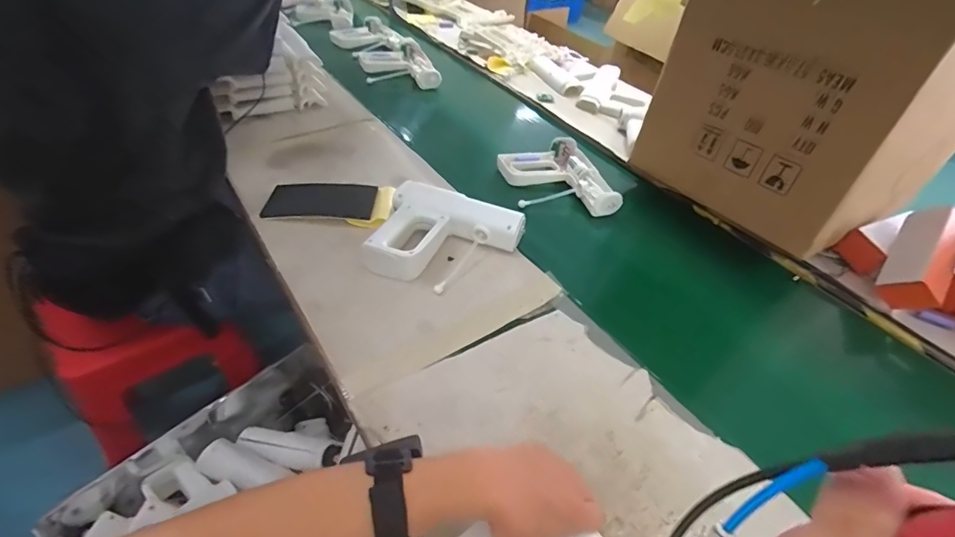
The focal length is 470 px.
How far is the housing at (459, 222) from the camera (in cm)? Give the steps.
Edge pixels: (365, 240), (520, 240)
True size ≈ 23.9 cm
Size in the image = 520 - 365 = 155 px
Depth = focal length * true size / size in the image = 470 * 23.9 / 155 = 72.5 cm
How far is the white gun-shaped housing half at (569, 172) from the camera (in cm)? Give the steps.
Edge pixels: (497, 155), (623, 202)
True size ≈ 26.8 cm
Size in the image = sqrt((623 - 497)^2 + (202 - 155)^2) = 134 px
Depth = focal length * true size / size in the image = 470 * 26.8 / 134 = 94.0 cm
